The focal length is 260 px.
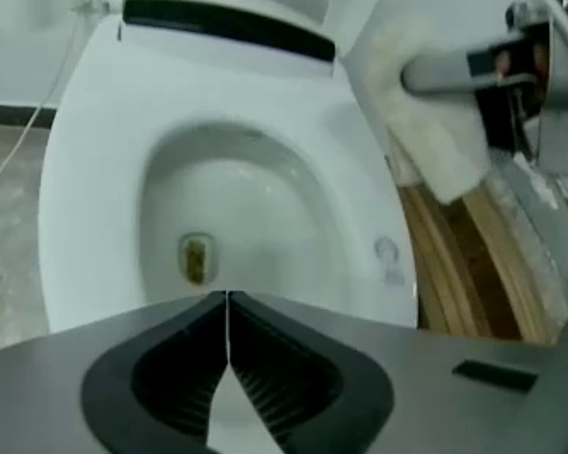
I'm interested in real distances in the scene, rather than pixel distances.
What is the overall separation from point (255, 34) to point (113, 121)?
210 millimetres

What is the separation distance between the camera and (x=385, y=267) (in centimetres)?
27.3

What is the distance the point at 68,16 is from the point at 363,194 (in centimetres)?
70.5

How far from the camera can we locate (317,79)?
32.9 centimetres

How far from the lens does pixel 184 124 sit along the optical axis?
243 millimetres

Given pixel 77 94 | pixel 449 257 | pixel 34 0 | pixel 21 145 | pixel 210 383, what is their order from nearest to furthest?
pixel 210 383
pixel 77 94
pixel 34 0
pixel 21 145
pixel 449 257

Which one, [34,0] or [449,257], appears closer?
[34,0]

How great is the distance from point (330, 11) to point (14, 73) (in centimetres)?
81.8

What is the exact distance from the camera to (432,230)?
94.7 cm

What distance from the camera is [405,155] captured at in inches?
9.37

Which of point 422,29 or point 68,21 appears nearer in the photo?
point 422,29

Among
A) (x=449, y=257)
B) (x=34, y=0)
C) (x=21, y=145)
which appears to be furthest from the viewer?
(x=449, y=257)

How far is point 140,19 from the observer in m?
0.197

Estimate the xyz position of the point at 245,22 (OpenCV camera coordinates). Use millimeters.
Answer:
(-36, -252, 254)

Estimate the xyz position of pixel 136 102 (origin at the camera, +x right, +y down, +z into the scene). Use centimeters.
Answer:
(-14.4, -12.1, 20.5)

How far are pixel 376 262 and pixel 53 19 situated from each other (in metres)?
0.786

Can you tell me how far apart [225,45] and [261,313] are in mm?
299

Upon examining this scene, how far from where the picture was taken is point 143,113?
0.684ft

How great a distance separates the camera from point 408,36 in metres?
0.176

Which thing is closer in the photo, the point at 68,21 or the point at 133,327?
the point at 133,327

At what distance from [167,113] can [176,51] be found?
0.085 metres

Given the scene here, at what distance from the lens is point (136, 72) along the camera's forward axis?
20.8 cm

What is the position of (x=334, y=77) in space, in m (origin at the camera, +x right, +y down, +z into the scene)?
(0.084, -0.218, 0.346)
